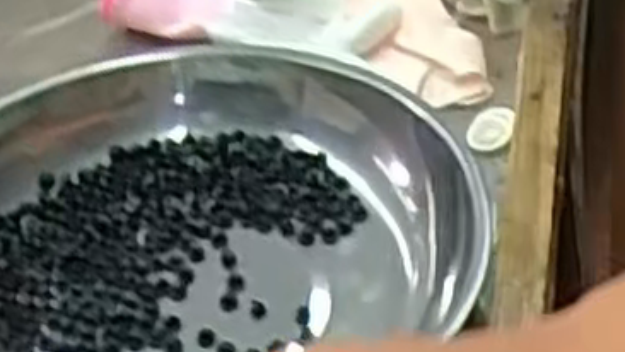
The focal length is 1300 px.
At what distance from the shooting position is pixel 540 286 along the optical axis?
445mm

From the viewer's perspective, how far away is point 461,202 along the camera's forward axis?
18.15 inches

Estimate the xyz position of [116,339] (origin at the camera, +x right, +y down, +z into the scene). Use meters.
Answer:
(-0.071, 0.060, 0.478)

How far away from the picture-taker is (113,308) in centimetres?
49.0

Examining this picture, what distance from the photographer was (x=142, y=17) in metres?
0.62

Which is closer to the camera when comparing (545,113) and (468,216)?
(468,216)

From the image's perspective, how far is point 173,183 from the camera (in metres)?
0.54

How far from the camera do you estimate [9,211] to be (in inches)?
20.97

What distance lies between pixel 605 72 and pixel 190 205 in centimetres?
42.2

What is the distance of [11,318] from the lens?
489mm

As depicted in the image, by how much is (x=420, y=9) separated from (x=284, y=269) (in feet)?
0.56

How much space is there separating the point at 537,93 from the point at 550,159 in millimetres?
39

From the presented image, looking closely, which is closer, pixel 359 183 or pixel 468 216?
pixel 468 216

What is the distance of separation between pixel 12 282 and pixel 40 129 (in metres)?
0.06

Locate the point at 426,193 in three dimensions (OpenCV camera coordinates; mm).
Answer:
(40, 6, 459)

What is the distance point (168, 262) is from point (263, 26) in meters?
0.15

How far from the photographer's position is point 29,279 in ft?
1.66

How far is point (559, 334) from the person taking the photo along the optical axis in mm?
229

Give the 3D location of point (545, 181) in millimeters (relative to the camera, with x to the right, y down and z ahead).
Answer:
(89, 2, 489)

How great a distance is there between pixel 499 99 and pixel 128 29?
178 millimetres
